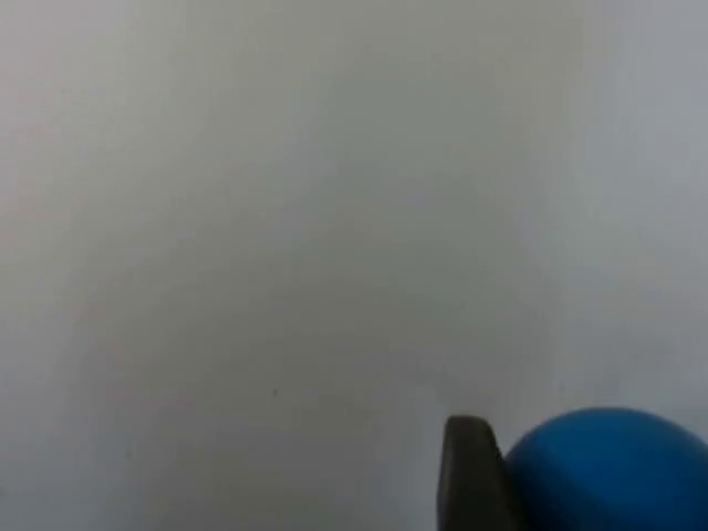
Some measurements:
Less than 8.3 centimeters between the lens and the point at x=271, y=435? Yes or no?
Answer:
No
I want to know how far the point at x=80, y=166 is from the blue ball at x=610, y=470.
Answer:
Approximately 11.6 centimeters
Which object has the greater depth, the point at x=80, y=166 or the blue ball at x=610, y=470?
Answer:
The point at x=80, y=166
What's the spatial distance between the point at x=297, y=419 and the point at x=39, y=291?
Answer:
Approximately 6.4 centimeters
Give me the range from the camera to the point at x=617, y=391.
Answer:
Approximately 15.5 centimeters
